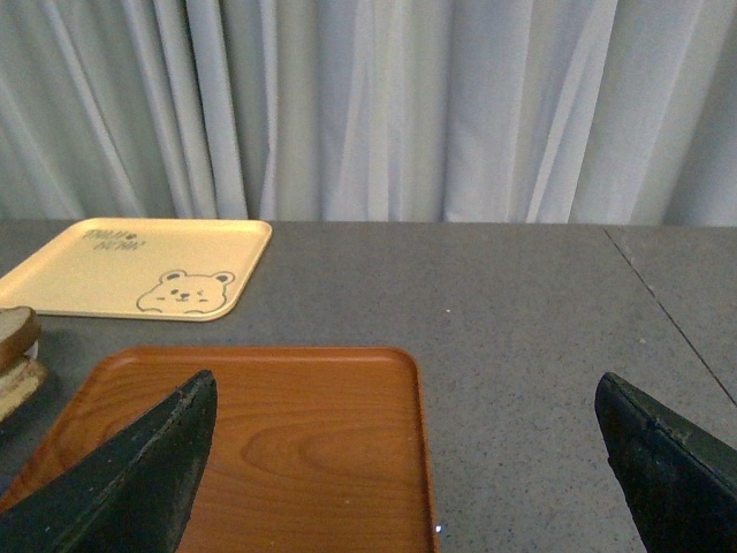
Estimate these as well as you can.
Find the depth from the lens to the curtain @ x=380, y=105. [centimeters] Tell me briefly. Estimated at 59.1 cm.
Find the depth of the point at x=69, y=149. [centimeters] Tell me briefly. Estimated at 68.5 cm.
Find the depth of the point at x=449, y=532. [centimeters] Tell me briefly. Estimated at 30.8 cm.
